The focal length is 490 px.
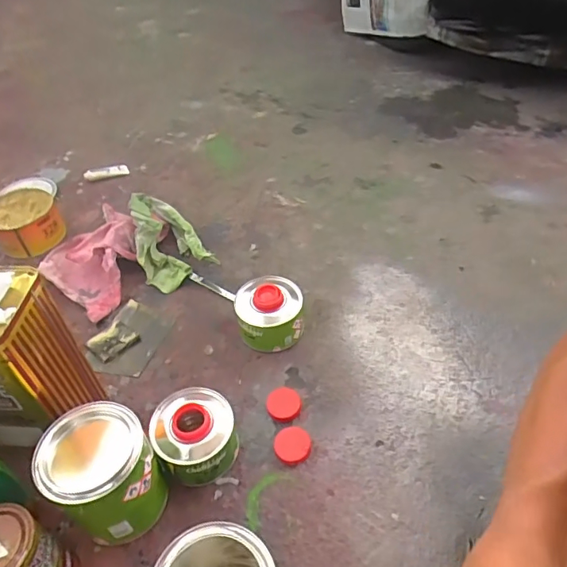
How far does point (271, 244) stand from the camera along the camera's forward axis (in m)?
0.92

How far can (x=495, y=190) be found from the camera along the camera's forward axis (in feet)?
3.24

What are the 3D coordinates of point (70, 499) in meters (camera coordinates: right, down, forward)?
(-0.206, 0.209, 0.475)

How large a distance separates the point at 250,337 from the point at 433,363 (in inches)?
10.47

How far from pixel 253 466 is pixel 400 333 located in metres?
0.29

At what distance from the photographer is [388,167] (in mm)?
1085

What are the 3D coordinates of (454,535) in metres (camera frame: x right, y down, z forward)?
(0.189, 0.279, 0.545)

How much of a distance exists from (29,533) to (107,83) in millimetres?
1388

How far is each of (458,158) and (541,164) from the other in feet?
0.56

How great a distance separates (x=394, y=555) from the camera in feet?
1.75

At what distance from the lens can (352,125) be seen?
48.50 inches

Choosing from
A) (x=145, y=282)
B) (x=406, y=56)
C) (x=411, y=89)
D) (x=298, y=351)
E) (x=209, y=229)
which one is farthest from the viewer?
(x=406, y=56)

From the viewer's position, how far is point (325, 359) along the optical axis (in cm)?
72.1

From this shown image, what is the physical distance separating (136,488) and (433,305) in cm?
50.7

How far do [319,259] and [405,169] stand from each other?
35.5 cm

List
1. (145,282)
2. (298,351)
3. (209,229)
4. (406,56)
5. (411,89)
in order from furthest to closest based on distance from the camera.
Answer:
(406,56), (411,89), (209,229), (145,282), (298,351)

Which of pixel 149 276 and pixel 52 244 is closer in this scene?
pixel 149 276

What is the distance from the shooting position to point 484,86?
129.5 centimetres

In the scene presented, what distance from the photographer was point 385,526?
0.56 metres

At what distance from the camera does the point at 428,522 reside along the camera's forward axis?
0.56m

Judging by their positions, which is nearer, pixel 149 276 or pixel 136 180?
pixel 149 276

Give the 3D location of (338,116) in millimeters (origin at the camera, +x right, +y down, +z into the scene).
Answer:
(144, -437, 1285)

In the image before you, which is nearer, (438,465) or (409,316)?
(438,465)
